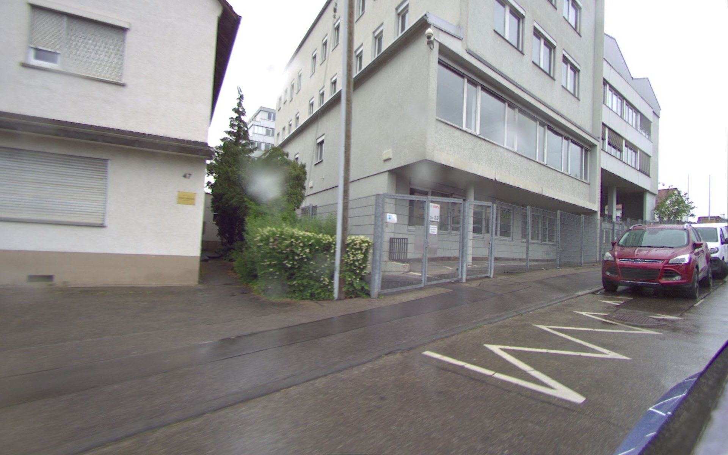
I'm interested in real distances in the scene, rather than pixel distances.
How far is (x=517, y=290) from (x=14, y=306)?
9.60 m

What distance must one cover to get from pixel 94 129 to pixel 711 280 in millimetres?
15980

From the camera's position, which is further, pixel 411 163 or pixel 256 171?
pixel 256 171

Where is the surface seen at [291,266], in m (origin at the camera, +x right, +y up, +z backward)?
(-1.41, -0.87, -7.77)

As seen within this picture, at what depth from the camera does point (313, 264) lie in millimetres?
7608

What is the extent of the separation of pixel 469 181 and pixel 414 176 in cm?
203

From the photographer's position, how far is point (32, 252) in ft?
26.3

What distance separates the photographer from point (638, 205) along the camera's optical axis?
40528mm

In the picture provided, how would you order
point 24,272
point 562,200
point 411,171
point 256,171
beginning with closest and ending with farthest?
point 24,272
point 411,171
point 256,171
point 562,200

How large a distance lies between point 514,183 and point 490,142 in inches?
71.5

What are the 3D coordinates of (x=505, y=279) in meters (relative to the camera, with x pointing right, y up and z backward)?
(4.02, -1.49, -10.34)

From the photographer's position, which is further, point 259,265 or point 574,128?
point 574,128

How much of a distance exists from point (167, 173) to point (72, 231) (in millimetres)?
2317

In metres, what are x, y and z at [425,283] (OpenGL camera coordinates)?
(1.56, -1.34, -8.76)

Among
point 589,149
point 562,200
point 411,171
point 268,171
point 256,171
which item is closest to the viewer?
point 268,171

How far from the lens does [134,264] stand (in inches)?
346

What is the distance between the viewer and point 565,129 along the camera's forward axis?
18.5 m

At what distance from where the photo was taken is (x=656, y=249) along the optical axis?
345 inches

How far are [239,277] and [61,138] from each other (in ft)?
17.2

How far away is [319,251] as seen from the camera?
7.61 m

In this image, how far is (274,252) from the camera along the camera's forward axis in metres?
7.79

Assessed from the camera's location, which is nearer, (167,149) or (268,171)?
(167,149)

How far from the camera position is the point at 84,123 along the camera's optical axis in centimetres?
846
